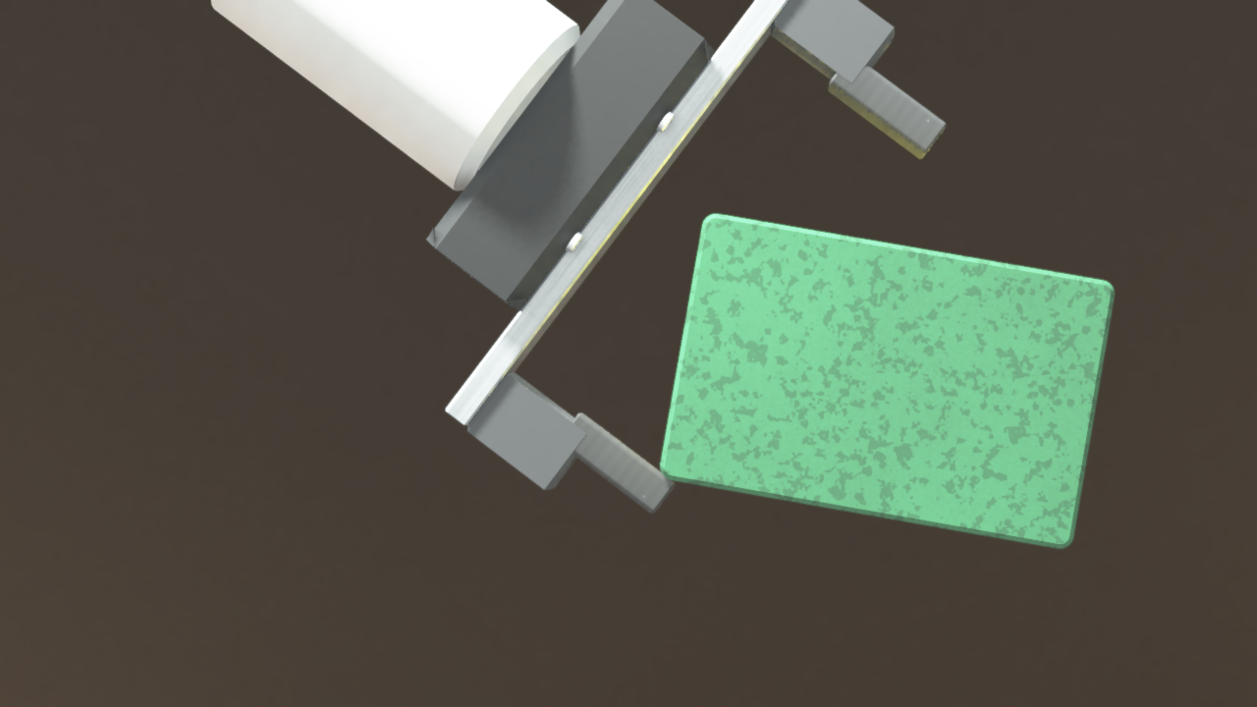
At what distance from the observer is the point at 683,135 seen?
601mm

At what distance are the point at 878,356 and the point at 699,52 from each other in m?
0.079

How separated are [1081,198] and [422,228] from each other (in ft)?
0.823

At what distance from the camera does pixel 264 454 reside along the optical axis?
3.063 ft

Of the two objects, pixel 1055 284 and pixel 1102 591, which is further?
pixel 1102 591

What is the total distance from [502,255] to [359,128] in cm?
18.2

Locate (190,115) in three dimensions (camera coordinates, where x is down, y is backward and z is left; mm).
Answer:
(-66, -736, 121)

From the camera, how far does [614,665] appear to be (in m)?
1.227

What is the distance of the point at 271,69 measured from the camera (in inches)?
28.66

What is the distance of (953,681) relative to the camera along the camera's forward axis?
4.589 feet

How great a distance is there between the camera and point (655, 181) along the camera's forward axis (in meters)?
0.609

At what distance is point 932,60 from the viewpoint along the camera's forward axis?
0.825 metres

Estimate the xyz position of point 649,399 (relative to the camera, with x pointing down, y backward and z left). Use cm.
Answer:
(1.7, -98.4, -0.8)

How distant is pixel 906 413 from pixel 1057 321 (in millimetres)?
39

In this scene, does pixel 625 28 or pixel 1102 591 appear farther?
pixel 1102 591

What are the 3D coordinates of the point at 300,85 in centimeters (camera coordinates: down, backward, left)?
(-7.4, -73.9, 9.1)

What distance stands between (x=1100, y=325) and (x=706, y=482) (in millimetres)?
93

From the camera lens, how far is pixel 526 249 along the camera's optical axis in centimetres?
59.7

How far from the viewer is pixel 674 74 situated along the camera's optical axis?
59.8cm

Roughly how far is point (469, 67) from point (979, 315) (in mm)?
125
